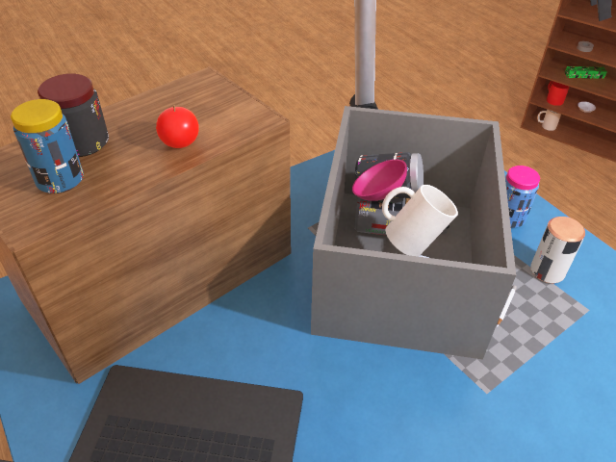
What depth does the camera see the bowl at x=380, y=180 at?

1.098 m

Looking at this photo, what's the depth of the mug at x=419, y=218?

0.982 m

Along the viewing direction, how far away is the spot at pixel x=321, y=313?

0.999 m

From this vantage point, how far off is the spot at pixel x=297, y=159?

2.772 m

